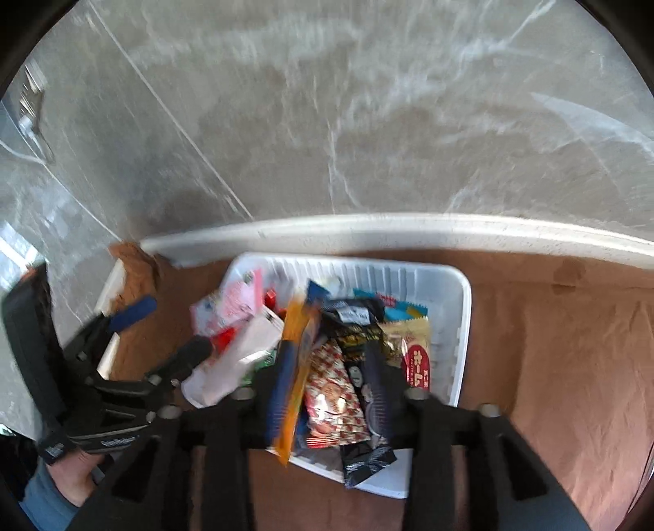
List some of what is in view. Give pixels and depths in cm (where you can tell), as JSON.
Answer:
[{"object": "black packet", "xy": [364, 454], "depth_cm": 14.6}, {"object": "blurred orange packet", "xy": [302, 367]}, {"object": "tray", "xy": [462, 327], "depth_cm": 17.7}, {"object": "red-patterned packet", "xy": [331, 388], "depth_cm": 16.0}]

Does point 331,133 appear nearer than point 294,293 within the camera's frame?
Yes

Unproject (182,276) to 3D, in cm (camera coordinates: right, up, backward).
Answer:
(-24.6, 0.8, -37.4)

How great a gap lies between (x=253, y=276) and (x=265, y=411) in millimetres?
176

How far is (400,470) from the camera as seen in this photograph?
0.492 ft

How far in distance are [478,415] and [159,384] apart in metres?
0.152

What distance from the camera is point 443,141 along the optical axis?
13.8 centimetres

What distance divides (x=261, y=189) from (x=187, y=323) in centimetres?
22.5

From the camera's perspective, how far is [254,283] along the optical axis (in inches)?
8.90

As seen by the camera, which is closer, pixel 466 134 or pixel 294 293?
pixel 466 134

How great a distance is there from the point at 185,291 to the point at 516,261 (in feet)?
1.426

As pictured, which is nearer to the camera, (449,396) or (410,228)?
(449,396)

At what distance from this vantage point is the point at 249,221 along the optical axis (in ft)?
0.924

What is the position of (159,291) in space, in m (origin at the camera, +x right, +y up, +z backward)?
(-0.308, -0.018, -0.384)

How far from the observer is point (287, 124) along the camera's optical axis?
0.157 m

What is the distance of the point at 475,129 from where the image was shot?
0.120 meters

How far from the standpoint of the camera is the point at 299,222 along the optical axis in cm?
25.7

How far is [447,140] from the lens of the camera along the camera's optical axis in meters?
0.136
